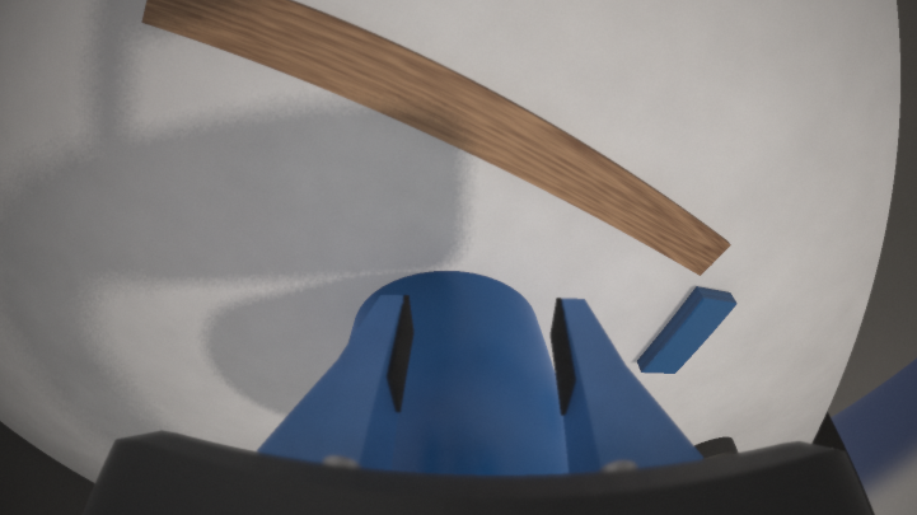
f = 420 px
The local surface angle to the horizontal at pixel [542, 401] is 87 deg.
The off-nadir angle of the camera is 40 deg.
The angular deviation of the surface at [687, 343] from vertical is 90 deg.
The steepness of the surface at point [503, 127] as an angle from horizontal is 0 deg.
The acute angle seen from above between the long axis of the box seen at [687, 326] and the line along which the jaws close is 75 deg.
